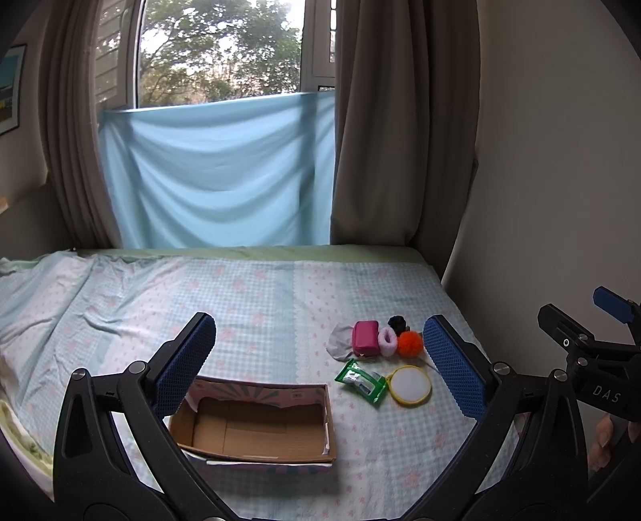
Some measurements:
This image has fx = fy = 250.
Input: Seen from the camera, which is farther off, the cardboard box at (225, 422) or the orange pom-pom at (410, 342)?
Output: The farther one is the orange pom-pom.
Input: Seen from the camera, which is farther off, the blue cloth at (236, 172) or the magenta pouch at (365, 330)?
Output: The farther one is the blue cloth.
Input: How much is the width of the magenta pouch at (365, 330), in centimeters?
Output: Around 6.8 cm across.
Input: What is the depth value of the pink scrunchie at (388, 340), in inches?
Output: About 23.8 in.
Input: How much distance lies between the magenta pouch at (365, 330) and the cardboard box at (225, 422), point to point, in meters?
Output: Estimated: 0.431 m.
